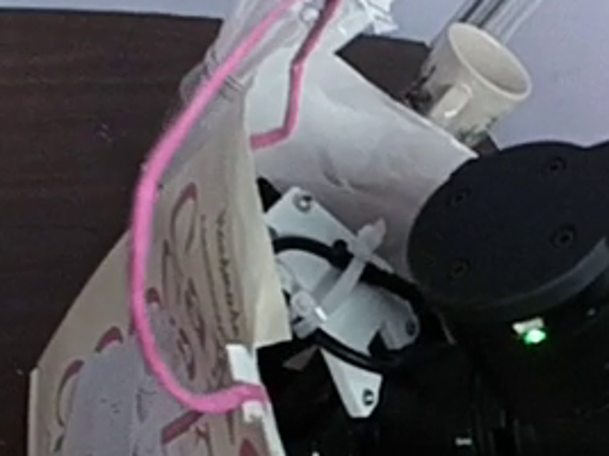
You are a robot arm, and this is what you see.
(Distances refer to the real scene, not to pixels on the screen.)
- Distance (pixel column 589, row 409, pixel column 580, row 320): 0.035 m
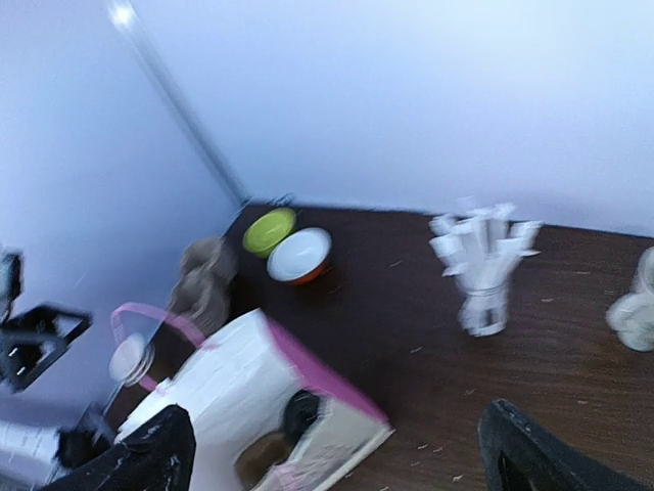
- Distance (pixel column 516, row 49, pixel column 431, row 182): 0.308 m
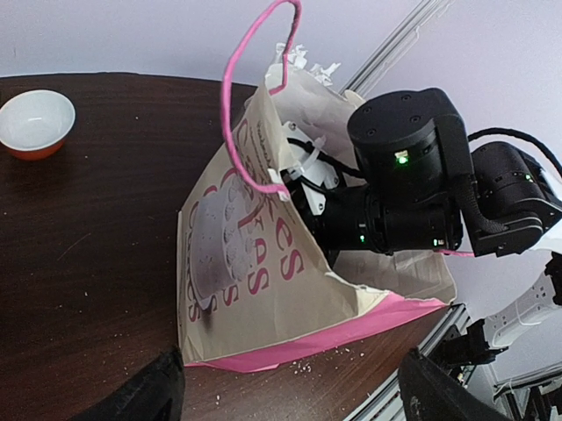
- Distance (pixel column 55, row 309, pixel column 259, row 109): 0.296 m
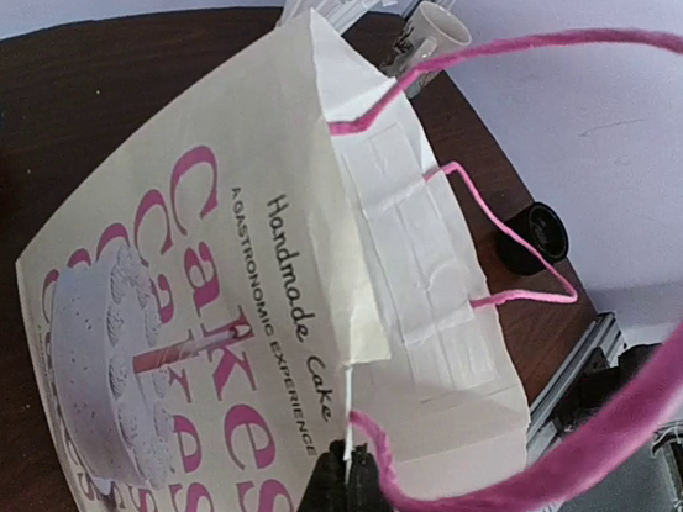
- Distance (pixel column 301, row 151, pixel column 161, row 236): 0.073 m
